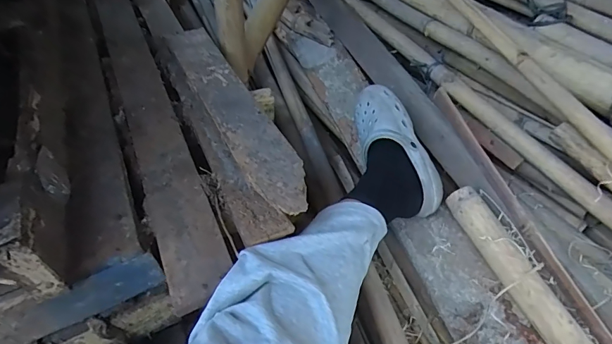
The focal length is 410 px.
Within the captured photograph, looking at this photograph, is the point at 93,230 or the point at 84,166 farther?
the point at 84,166

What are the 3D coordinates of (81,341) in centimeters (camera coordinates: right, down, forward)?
(-33.6, 25.4, 60.7)

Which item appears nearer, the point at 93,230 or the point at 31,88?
the point at 93,230

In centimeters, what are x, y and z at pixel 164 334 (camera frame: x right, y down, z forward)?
(-24.3, 27.9, 69.5)

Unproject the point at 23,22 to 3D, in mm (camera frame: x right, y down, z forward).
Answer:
(-486, -256, 698)

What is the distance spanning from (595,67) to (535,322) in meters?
0.54

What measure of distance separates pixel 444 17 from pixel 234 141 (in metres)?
0.72

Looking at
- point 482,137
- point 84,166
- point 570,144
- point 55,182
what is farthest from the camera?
point 482,137

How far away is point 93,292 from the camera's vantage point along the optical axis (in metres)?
0.53

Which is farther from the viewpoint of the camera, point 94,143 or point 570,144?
point 570,144

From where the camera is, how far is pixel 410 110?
2.696 feet

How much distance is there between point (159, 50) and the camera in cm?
87.1

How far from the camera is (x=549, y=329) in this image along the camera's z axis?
1.874ft

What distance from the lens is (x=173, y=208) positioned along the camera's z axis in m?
0.57

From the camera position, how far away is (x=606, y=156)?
670 millimetres

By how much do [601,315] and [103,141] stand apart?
2.579 feet

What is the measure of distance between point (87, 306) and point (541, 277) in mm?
668

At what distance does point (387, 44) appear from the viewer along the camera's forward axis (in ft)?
3.52

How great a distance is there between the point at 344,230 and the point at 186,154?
10.91 inches

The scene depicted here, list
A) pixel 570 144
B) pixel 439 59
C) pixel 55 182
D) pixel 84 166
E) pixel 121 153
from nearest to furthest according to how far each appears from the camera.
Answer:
pixel 55 182
pixel 84 166
pixel 121 153
pixel 570 144
pixel 439 59

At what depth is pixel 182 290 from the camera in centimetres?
47.5

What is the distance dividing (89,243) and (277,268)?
237 millimetres

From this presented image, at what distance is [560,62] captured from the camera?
830mm
